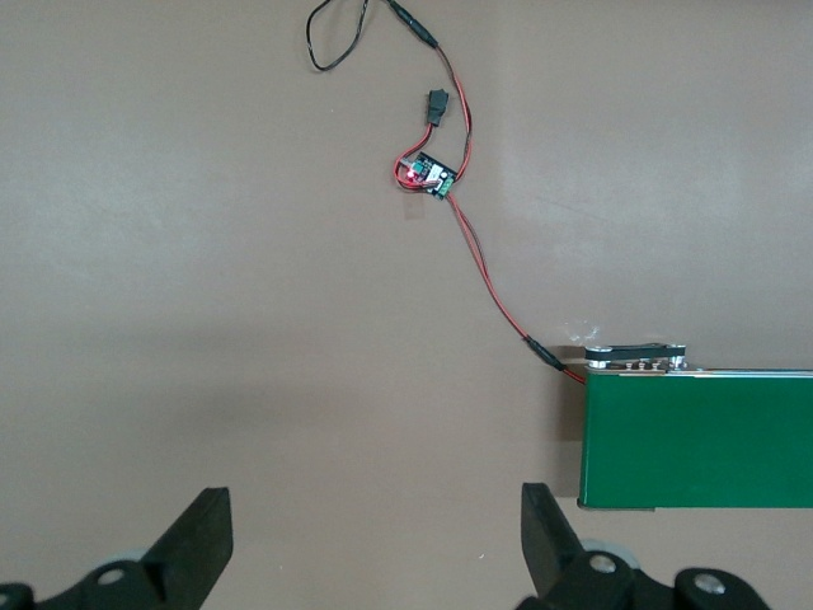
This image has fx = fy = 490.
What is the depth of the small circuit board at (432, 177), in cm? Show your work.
Actual size ≈ 5.0 cm
Edges: (411, 165), (450, 187)
Apparent size = √((450 − 411)² + (187 − 165)²) = 45 px
Depth = focal length × actual size / apparent size = 490 × 5.0 / 45 = 54.4 cm
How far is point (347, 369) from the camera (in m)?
0.585
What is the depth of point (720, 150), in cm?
56.5
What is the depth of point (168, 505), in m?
0.598
